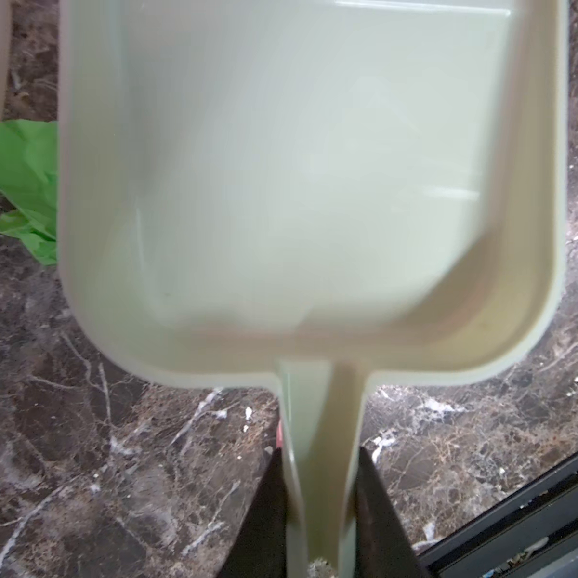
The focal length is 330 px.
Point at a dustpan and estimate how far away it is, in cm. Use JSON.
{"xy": [315, 159], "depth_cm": 9.7}
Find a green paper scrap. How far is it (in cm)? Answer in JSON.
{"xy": [13, 159], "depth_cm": 18.6}
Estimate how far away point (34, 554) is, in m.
0.275
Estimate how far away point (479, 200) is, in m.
0.098
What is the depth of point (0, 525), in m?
0.273
